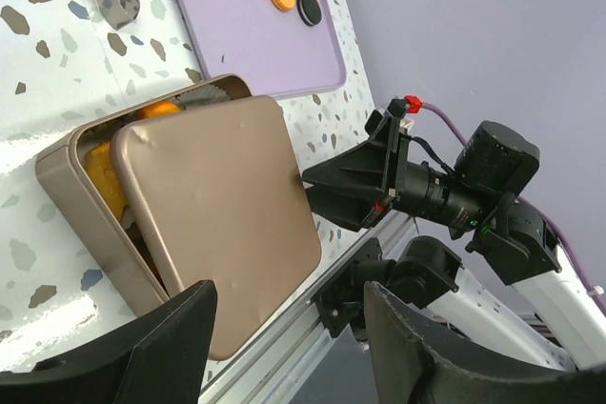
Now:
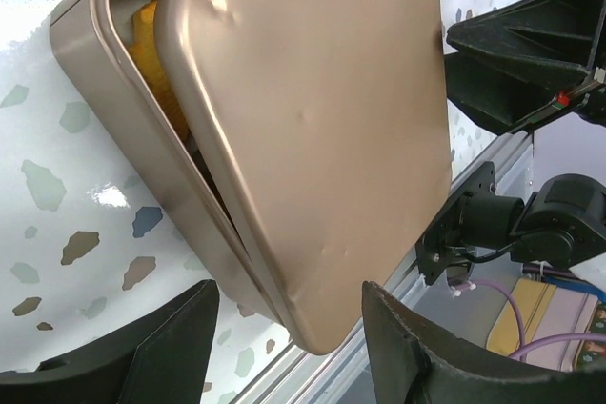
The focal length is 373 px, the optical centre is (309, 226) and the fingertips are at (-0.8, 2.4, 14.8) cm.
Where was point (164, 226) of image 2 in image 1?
[103, 283]
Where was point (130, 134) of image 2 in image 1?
[82, 219]
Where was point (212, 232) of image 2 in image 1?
[142, 285]
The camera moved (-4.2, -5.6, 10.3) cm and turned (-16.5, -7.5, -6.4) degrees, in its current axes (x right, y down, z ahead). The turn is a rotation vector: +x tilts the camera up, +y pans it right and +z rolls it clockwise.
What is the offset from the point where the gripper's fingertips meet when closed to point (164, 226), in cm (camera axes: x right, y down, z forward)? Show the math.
Match in image 1: (103, 283)
Lens distortion: small
With the camera's turn undone = (103, 283) rotated by (16.5, 7.5, 6.4) degrees = (163, 155)
Shift in y = 155 - 226 = -71 px
Pixels from centre = 155 - 226 = -71 px
Depth = (focal length * move down - pixels from centre * move ahead) / shift = (373 * (-5.6) - (-71) * 10.3) / (-71) = (-2088.8 - (-731.3)) / (-71) = -1357.5 / (-71) = 19.1 cm
Right of the camera = (x - centre x) * depth / focal length = (164 - 309) * 19.1 / 373 = -7.4 cm
Down from the camera = (y - centre y) * depth / focal length = (226 - 226) * 19.1 / 373 = 0.0 cm
Offset = (right, down, depth) - fingertips = (-7.4, 0.0, 19.1) - (-0.8, 2.4, 14.8) = (-6.6, -2.4, 4.3) cm
If I closed now, would that point be between the fingertips? no
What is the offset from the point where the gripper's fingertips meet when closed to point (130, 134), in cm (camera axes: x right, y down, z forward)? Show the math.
Match in image 1: (82, 219)
Lens distortion: small
With the camera's turn undone = (82, 219) rotated by (16.5, 7.5, 6.4) degrees = (142, 89)
Shift in y = 89 - 134 = -45 px
Pixels from centre = 89 - 226 = -137 px
Depth = (focal length * move down - pixels from centre * move ahead) / shift = (373 * (-5.6) - (-137) * 10.3) / (-45) = (-2088.8 - (-1411.1)) / (-45) = -677.7 / (-45) = 15.1 cm
Right of the camera = (x - centre x) * depth / focal length = (130 - 309) * 15.1 / 373 = -7.2 cm
Down from the camera = (y - centre y) * depth / focal length = (134 - 226) * 15.1 / 373 = -3.7 cm
Offset = (right, down, depth) - fingertips = (-7.2, -3.7, 15.1) - (-0.8, 2.4, 14.8) = (-6.4, -6.1, 0.3) cm
If I closed now, would that point be between the fingertips? no
